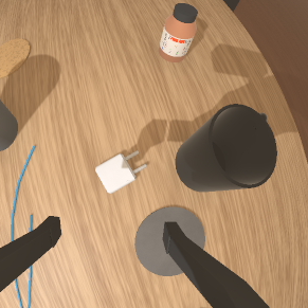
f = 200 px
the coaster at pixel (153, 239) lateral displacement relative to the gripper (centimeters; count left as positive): -4.1
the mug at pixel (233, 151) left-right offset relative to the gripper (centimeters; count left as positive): -14.1
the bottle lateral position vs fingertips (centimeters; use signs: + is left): -7.5
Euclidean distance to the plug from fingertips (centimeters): 10.8
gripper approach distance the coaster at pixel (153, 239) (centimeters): 8.9
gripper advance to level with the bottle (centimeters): 12.3
